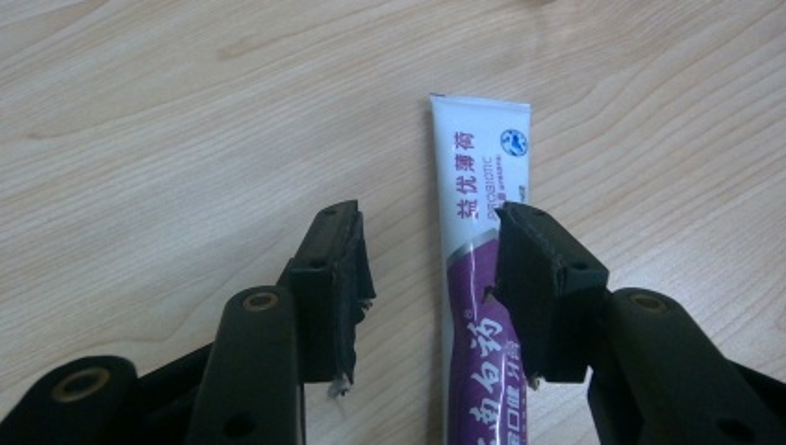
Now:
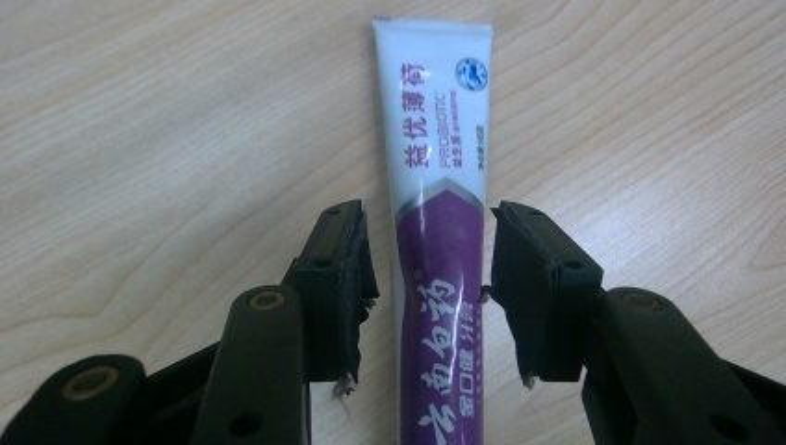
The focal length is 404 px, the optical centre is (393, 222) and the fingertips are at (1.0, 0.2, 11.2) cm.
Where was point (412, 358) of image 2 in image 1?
[460, 394]
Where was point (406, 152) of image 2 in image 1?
[459, 205]
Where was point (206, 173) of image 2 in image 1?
[277, 216]
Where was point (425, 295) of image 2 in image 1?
[475, 333]
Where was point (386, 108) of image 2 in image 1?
[440, 167]
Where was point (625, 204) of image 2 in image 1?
[653, 262]
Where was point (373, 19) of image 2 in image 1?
[430, 95]
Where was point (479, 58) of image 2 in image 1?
[520, 129]
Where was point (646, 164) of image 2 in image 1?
[670, 226]
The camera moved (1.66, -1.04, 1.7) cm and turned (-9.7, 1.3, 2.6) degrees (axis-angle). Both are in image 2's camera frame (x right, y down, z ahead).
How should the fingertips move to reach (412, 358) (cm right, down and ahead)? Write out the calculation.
Match in image 1: (460, 394)
Lens distortion: small
Without the rotation = (460, 394) rotated by (9.7, -1.3, -2.6) degrees = (453, 315)
Parallax in y = 315 - 358 = -43 px
Pixels from centre = 315 - 222 = 93 px
Depth = (focal length · move down - pixels from centre · move ahead) / parallax = (404 · (-1.04) - 93 · 1.7) / (-43) = (-420.16 - 158.1) / (-43) = -578.26 / (-43) = 13.4 cm
Right of the camera = (x - centre x) · depth / focal length = (412 - 393) · 13.4 / 404 = 0.6 cm
Down from the camera = (y - centre y) · depth / focal length = (358 - 222) · 13.4 / 404 = 4.5 cm
Offset = (right, down, depth) - fingertips = (0.6, 4.5, 13.4) - (1.0, 0.2, 11.2) = (-0.4, 4.3, 2.2) cm
Between the fingers? no
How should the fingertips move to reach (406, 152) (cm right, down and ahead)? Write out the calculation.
Match in image 1: (459, 205)
Lens distortion: small
Without the rotation = (459, 205) rotated by (9.7, -1.3, -2.6) degrees = (449, 133)
Parallax in x = 449 - 406 = 43 px
Pixels from centre = 449 - 393 = 56 px
Depth = (focal length · move right - pixels from centre · move ahead) / parallax = (404 · 1.66 - 56 · 1.7) / 43 = (670.64 - 95.2) / 43 = 575.44 / 43 = 13.4 cm
Right of the camera = (x - centre x) · depth / focal length = (406 - 393) · 13.4 / 404 = 0.4 cm
Down from the camera = (y - centre y) · depth / focal length = (152 - 222) · 13.4 / 404 = -2.3 cm
Offset = (right, down, depth) - fingertips = (0.4, -2.3, 13.4) - (1.0, 0.2, 11.2) = (-0.6, -2.5, 2.2) cm
Between the fingers? no
